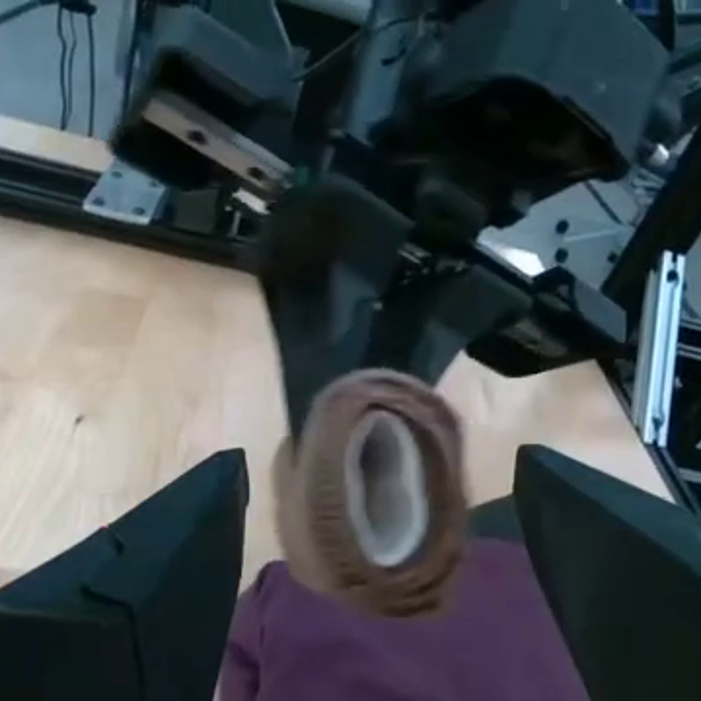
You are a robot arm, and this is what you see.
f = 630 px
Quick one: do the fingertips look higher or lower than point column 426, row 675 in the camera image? higher
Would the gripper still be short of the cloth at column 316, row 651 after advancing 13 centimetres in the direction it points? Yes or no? no
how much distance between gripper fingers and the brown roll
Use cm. 0.3 centimetres
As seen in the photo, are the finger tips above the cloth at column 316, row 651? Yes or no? yes
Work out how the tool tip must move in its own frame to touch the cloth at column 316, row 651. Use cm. 1.3 centimetres left, 10.9 centimetres down and 6.7 centimetres forward
